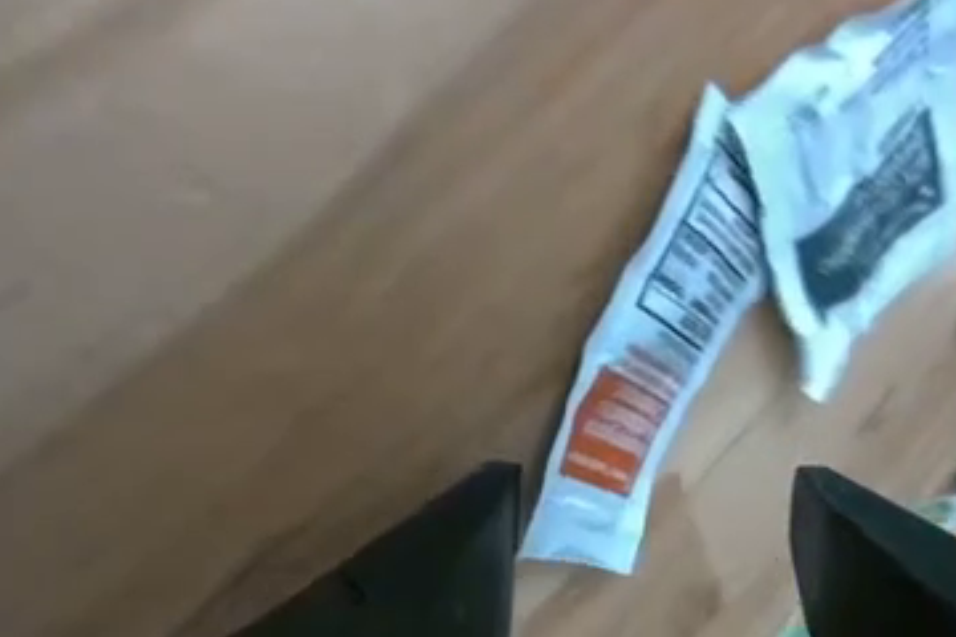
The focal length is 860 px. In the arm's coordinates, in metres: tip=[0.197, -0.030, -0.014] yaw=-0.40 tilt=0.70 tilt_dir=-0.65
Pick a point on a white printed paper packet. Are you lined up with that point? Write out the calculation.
White printed paper packet: pixel (651, 319)
Going straight down, the gripper lands at: (651, 513)
Offset right in the picture ≈ -0.005 m
Offset up in the picture ≈ 0.029 m
Picture right, in the arm's axes = (cos(yaw), sin(yaw)) = (cos(-0.40), sin(-0.40)) = (0.921, -0.389)
Picture up, in the arm's axes = (-sin(yaw), cos(yaw)) = (0.389, 0.921)
Move = offset right · picture right + offset up · picture up = -0.005 · (0.921, -0.389) + 0.029 · (0.389, 0.921) = (0.007, 0.029) m
New position = tip + move = (0.197, -0.030) + (0.007, 0.029) = (0.204, -0.001) m
Length of the move = √(0.007² + 0.029²) = 0.030 m
Lined up (within 0.02 m)? 0.030 ≥ 0.02, so no
